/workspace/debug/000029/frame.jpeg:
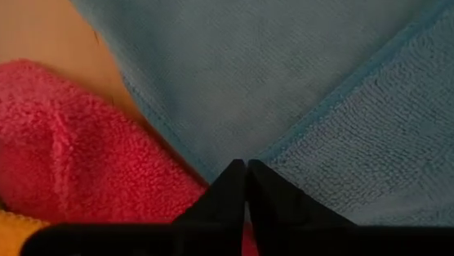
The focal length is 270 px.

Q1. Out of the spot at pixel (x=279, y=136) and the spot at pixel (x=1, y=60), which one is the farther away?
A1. The spot at pixel (x=1, y=60)

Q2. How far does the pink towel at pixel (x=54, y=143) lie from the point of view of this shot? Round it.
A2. 0.11 m

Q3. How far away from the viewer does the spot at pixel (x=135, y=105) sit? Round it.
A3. 0.13 m

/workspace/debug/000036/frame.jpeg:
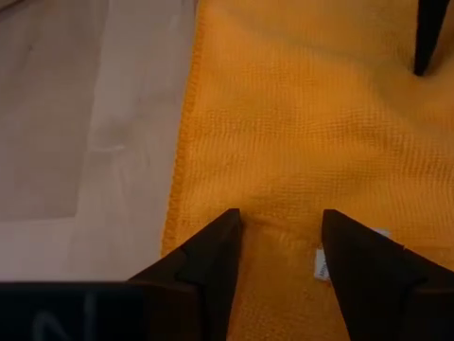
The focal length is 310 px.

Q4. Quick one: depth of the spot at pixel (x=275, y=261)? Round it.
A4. 0.10 m

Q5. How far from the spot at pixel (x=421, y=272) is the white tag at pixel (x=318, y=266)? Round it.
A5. 0.04 m

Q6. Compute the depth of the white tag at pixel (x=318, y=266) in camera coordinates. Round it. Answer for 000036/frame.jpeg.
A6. 0.10 m

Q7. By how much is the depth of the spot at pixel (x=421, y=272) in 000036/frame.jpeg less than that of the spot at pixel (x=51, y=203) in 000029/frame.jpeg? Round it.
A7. 0.05 m

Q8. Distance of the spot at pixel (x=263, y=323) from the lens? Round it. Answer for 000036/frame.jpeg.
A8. 0.10 m

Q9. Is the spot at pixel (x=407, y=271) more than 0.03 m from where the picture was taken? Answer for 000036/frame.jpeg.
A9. Yes

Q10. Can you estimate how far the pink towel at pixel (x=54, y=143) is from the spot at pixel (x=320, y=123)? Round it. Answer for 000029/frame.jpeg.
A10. 0.11 m

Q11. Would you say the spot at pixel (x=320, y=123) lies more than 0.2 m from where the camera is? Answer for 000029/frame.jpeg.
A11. No

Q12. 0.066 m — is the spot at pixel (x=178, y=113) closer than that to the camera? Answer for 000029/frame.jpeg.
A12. No

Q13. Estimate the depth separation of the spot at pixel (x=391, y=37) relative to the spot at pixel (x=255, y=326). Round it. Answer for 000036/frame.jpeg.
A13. 0.04 m

